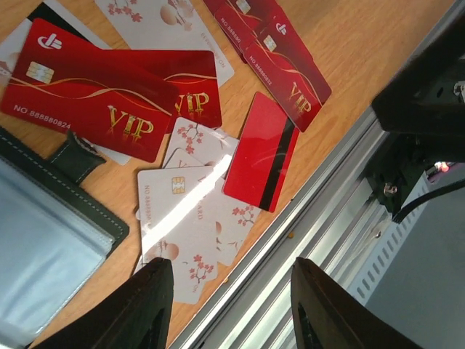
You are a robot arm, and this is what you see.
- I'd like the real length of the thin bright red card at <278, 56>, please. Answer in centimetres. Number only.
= 8.3
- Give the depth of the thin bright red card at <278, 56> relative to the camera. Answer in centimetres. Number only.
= 22.8
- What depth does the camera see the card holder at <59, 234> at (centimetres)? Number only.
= 15.2
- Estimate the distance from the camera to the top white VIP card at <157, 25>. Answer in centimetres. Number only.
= 18.0
